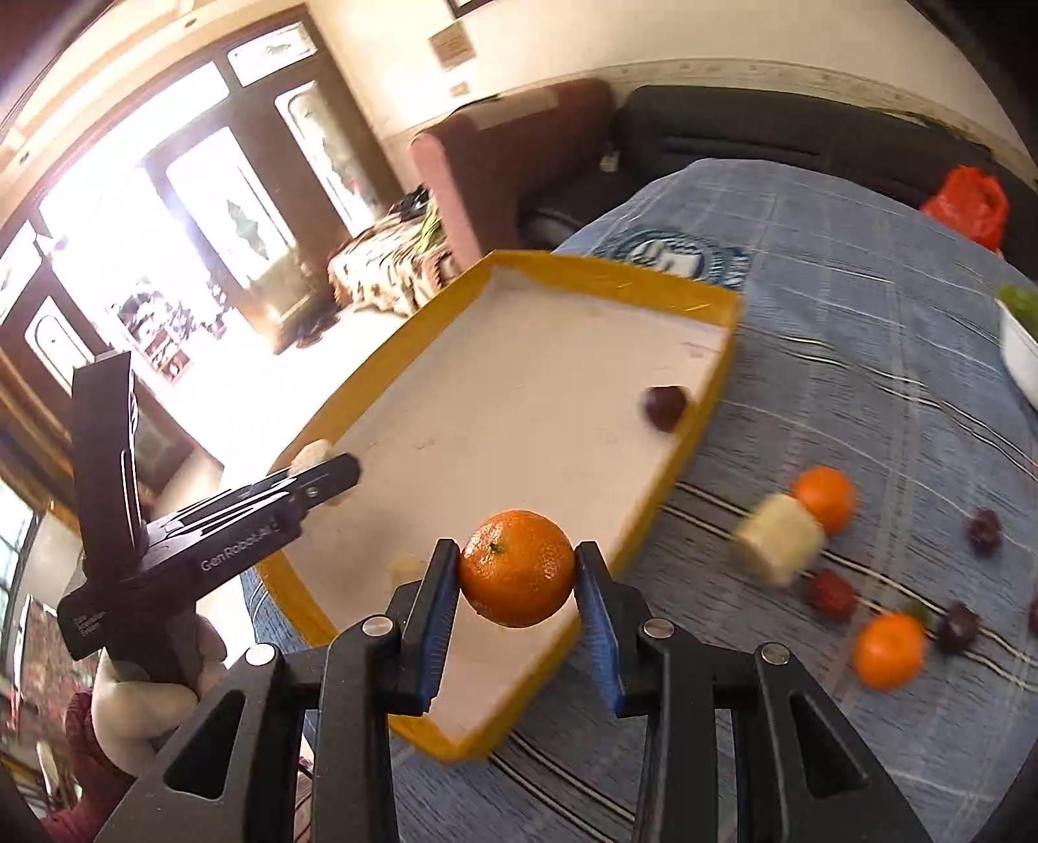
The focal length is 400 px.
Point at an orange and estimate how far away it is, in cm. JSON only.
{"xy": [517, 572], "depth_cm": 9.9}
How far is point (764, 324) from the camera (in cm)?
24.9
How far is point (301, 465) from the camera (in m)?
0.209
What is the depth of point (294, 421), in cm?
188.3
